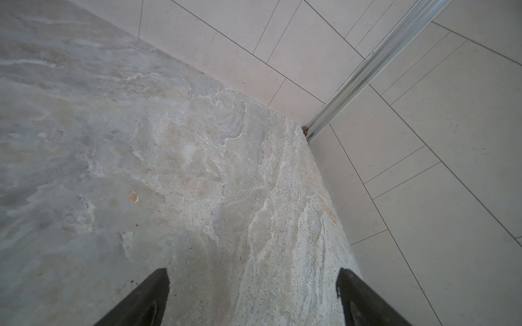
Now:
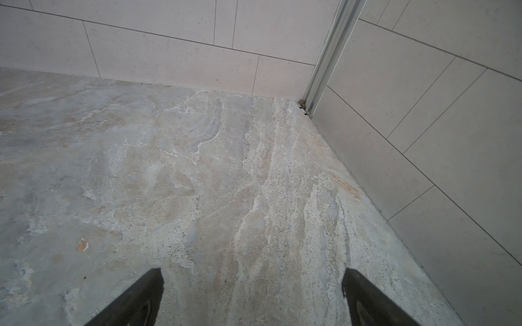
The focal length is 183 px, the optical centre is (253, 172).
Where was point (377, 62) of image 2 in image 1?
[373, 123]
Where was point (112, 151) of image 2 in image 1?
[155, 121]
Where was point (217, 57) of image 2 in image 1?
[252, 65]
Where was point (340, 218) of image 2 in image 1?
[321, 234]
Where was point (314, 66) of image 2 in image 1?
[324, 104]
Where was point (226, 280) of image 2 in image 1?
[241, 257]
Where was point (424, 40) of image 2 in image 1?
[409, 124]
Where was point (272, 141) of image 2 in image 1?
[281, 156]
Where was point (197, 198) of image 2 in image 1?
[223, 186]
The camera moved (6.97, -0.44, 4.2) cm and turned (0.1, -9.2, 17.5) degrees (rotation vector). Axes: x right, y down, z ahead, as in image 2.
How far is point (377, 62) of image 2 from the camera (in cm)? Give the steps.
Same point in image 1: (373, 123)
Lens distortion: small, but non-square pixels can throw off triangulation
Estimated depth ≈ 33.0 cm
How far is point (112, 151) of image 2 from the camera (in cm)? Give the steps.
Same point in image 1: (155, 121)
Lens distortion: small
Corrected for the turn = (155, 121) rotated by (-0.1, 9.2, -17.5) degrees = (180, 150)
Shift in x = 180 − 112 = 68 px
Pixels from centre = 180 − 253 = -73 px
Depth = (focal length × move right − pixels from centre × move ahead) ÷ shift = (183 × 6.97 − (-73) × 4.2) ÷ 68 = (1275.51 − (-306.6)) ÷ 68 = 1582.11 ÷ 68 = 23.3 cm
